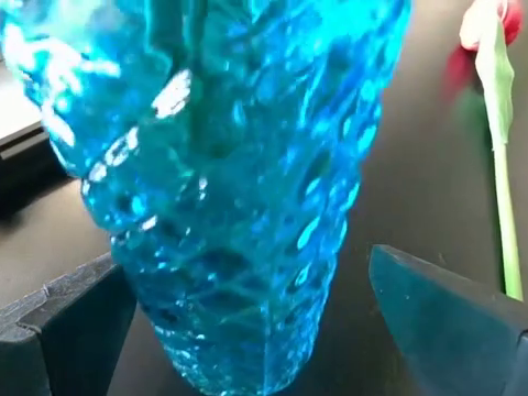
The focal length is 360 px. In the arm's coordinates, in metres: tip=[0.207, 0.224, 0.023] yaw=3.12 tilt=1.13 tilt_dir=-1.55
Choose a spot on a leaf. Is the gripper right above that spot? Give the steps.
Leaf: at (495, 70)
Spot straight below the gripper: (263, 312)
Gap right in the image ≈ 0.137 m
Gap up in the image ≈ 0.125 m
Image right, in the arm's axes = (cos(yaw), sin(yaw)) = (cos(3.12), sin(3.12)) = (-1.000, 0.022)
Image up, in the arm's axes = (-sin(yaw), cos(yaw)) = (-0.022, -1.000)
Move = gap right · image right + gap up · image up = 0.137 · (-1.000, 0.022) + 0.125 · (-0.022, -1.000) = (-0.140, -0.122) m
Goal = tip + move = (0.207, 0.224) + (-0.140, -0.122) = (0.067, 0.102) m
Distance to move = √((-0.140)² + (-0.122)²) = 0.186 m
Lined up (within 0.02 m)? 0.186 ≥ 0.02, so no
